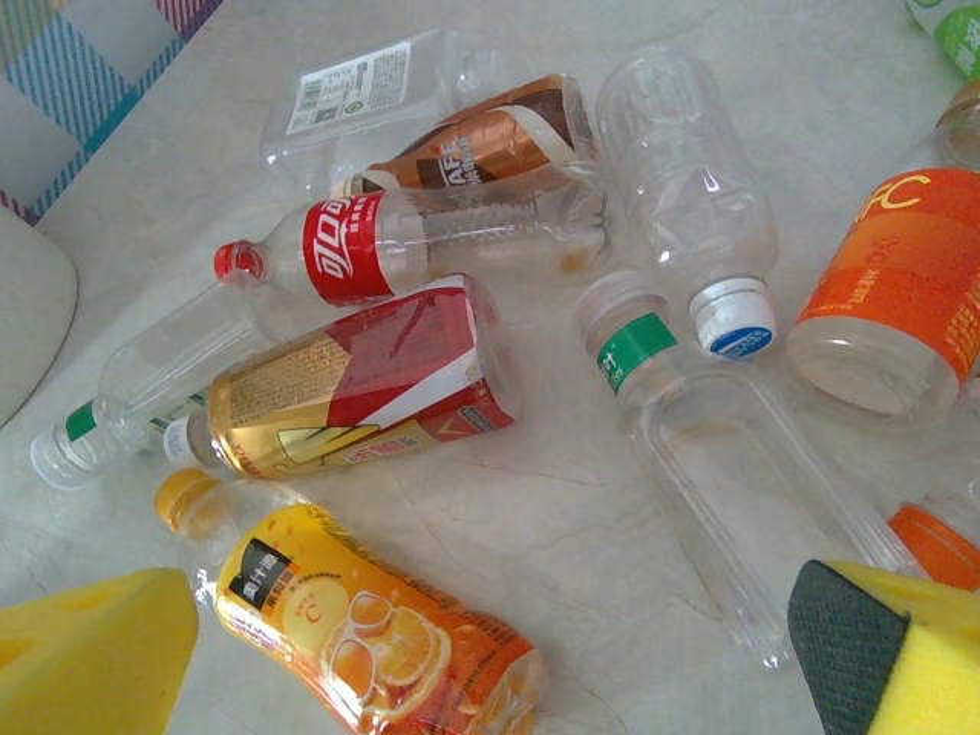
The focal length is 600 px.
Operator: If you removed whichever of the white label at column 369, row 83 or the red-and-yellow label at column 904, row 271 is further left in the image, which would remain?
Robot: the red-and-yellow label
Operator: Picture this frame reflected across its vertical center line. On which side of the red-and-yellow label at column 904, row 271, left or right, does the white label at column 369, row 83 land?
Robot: right
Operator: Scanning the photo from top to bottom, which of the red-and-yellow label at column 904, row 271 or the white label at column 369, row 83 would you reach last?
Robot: the red-and-yellow label
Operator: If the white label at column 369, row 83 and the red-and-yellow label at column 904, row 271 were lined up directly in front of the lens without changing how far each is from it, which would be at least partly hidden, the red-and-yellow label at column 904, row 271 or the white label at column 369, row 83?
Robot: the white label
